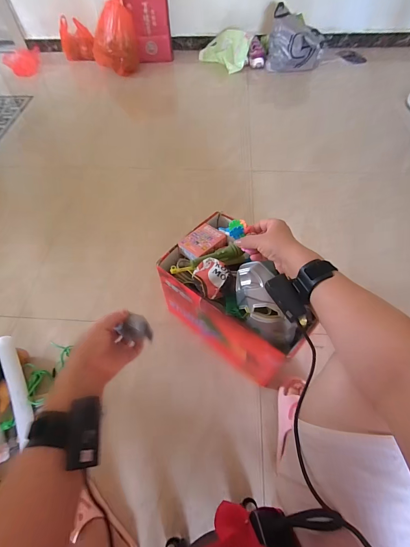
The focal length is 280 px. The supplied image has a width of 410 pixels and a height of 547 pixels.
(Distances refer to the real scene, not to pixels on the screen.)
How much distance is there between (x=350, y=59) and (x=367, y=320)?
2.57 metres

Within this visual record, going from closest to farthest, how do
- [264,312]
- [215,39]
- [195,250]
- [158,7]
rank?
[264,312]
[195,250]
[158,7]
[215,39]

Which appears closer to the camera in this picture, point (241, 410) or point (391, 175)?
point (241, 410)

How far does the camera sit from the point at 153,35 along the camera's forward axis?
6.471 ft

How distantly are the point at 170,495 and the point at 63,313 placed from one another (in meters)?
0.64

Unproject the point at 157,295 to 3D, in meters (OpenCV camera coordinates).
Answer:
(-0.177, 0.082, 1.028)

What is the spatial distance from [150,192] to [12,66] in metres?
1.75

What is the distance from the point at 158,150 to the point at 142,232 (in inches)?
20.52

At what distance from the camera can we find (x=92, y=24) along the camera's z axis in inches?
83.97

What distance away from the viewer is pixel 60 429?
0.32 meters

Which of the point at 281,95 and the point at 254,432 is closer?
the point at 254,432

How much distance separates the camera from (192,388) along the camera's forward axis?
814 mm

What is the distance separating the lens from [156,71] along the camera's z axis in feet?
6.77

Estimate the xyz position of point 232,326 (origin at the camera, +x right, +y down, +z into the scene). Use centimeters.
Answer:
(6.3, 12.3, 64.8)

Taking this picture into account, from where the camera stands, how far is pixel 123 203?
49.79 inches

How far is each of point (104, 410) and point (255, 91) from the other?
205.5 centimetres

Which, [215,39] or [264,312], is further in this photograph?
[215,39]

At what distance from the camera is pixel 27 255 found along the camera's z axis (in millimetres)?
1116

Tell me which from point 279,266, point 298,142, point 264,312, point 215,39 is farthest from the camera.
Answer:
point 215,39

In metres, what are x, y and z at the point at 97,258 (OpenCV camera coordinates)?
(-0.445, -0.060, 1.152)

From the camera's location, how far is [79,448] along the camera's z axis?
28.7cm

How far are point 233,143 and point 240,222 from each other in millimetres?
1113

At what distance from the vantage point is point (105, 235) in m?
1.20
